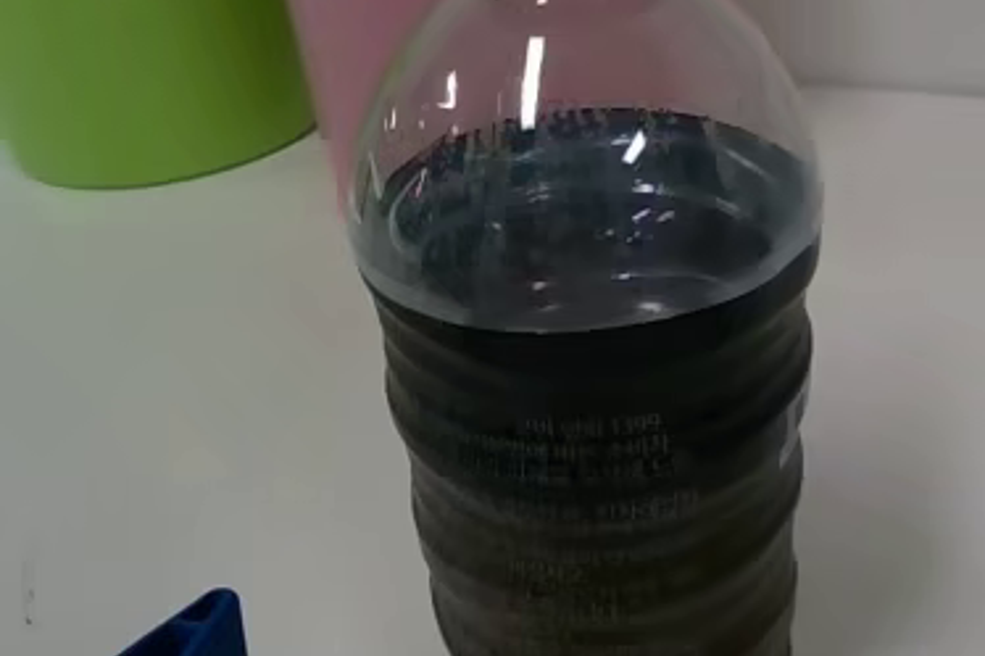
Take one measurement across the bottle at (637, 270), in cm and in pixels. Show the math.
True size ≈ 6.3 cm
Edges: (362, 270), (812, 270)
Size in pixels = 812 − 362 = 450 px
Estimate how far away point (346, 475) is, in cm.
28.2
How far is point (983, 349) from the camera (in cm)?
31.4
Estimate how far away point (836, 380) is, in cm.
30.6
